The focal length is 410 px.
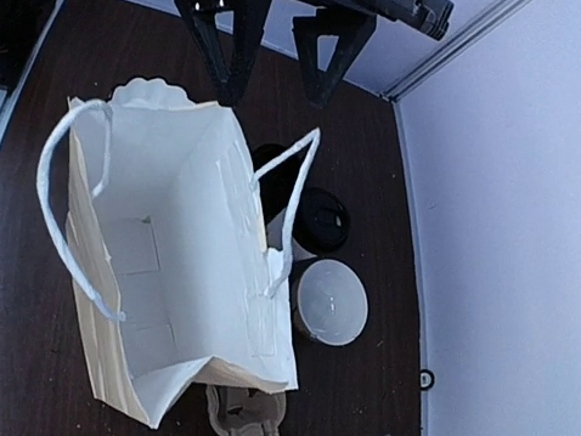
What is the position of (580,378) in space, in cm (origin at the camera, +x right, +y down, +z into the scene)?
(41.5, 21.6, 45.4)

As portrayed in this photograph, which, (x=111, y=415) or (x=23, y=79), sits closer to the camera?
(x=111, y=415)

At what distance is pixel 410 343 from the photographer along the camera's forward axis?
67.4 cm

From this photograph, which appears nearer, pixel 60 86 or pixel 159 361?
pixel 159 361

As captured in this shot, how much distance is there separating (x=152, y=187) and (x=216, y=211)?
0.410 feet

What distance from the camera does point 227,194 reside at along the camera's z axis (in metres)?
0.32

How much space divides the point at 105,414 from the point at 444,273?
605mm

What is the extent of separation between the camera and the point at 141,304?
464 mm

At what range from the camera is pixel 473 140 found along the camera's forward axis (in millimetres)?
725

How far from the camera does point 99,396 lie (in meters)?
0.39

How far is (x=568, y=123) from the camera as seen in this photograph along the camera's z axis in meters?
0.55

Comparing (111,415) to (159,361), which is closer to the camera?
(111,415)

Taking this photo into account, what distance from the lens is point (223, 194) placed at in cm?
32.4

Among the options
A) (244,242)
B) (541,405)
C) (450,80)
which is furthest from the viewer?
(450,80)

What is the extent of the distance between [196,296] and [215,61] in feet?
0.80

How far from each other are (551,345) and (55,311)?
26.38 inches

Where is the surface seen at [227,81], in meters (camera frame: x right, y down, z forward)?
(-0.035, -0.079, 0.228)

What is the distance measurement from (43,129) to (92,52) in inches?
6.20

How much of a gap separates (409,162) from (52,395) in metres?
0.77

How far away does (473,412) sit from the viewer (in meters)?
0.59

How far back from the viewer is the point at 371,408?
1.921 ft

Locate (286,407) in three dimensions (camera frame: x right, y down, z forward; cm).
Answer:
(-0.3, 25.4, 51.4)

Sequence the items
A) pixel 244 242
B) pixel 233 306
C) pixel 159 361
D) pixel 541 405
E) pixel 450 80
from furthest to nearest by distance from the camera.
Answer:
pixel 450 80 > pixel 541 405 > pixel 159 361 > pixel 233 306 > pixel 244 242
